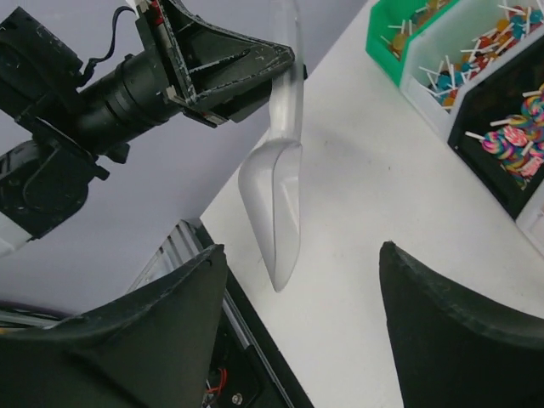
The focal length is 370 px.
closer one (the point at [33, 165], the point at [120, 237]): point at [33, 165]
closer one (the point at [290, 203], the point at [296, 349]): point at [290, 203]
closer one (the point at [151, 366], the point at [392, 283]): point at [151, 366]
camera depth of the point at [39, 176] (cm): 31.1
